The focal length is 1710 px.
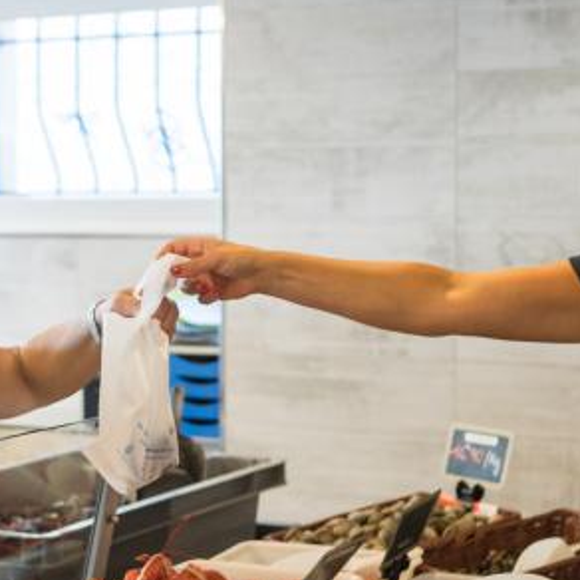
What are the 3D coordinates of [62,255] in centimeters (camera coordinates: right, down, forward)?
(-101, -16, 762)

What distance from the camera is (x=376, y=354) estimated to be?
19.6 ft

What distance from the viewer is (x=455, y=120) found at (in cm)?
582

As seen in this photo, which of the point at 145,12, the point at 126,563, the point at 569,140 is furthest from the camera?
the point at 145,12

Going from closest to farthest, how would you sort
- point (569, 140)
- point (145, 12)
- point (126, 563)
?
point (126, 563)
point (569, 140)
point (145, 12)

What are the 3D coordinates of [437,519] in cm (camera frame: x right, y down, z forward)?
(33, 51, 378)

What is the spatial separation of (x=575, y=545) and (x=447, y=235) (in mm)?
2363

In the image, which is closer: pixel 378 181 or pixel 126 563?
pixel 126 563

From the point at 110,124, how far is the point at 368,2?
207cm

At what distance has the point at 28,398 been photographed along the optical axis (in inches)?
116

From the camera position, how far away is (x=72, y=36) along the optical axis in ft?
25.4

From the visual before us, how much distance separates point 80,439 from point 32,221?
519 centimetres

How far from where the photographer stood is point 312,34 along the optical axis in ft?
19.9

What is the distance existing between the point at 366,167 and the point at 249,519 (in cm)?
253

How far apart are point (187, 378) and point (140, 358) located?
168 inches

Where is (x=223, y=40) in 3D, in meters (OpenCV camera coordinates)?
(-0.24, -0.90, 6.21)

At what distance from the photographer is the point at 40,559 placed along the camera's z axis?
2.60 metres

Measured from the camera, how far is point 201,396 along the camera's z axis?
6847mm

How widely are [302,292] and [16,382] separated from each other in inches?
20.5

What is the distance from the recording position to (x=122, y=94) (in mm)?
7691

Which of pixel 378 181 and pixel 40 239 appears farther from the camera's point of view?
pixel 40 239

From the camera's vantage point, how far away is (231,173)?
6217 mm

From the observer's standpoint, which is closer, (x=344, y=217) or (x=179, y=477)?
(x=179, y=477)
